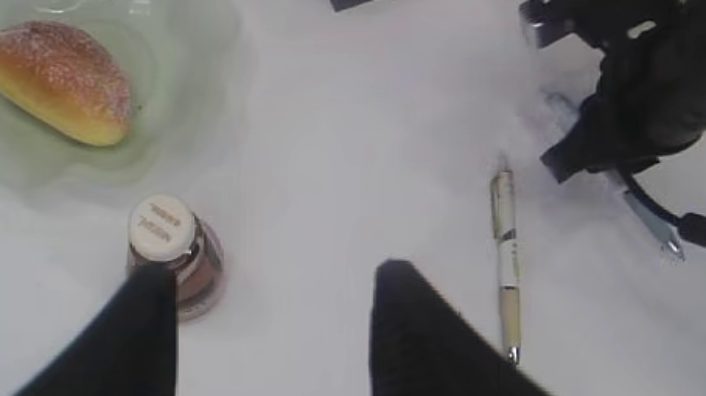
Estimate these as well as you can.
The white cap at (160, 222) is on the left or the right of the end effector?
left

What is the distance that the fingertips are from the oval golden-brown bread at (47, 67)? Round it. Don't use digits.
forty-two centimetres

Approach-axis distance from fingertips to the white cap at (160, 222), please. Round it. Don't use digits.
twenty-two centimetres

